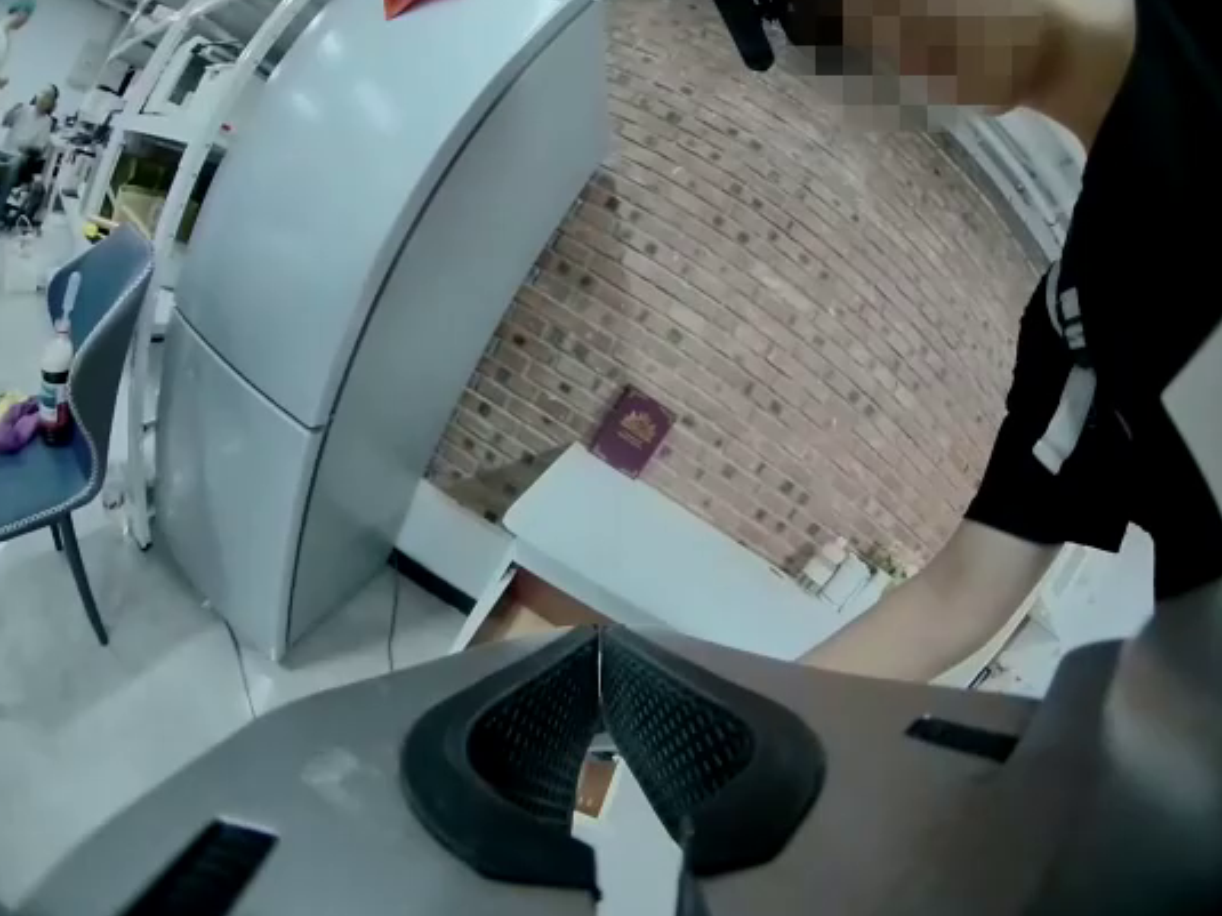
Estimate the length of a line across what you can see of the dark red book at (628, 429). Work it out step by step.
Actual span ≈ 15.6 cm
Opposite edges: (608, 416), (656, 447)
Span in pixels = √((656 − 608)² + (447 − 416)²) = 57 px
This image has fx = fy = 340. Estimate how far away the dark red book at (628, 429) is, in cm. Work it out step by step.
Distance = focal length × actual span ÷ span in pixels = 340 × 15.6 ÷ 57 = 93.1 cm
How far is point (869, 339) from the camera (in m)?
0.854
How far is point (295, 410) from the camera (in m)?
0.414
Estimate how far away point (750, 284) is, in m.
0.858
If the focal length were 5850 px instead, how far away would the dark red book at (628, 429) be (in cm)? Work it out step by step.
Distance = focal length × actual span ÷ span in pixels = 5850 × 15.6 ÷ 57 = 1601.1 cm
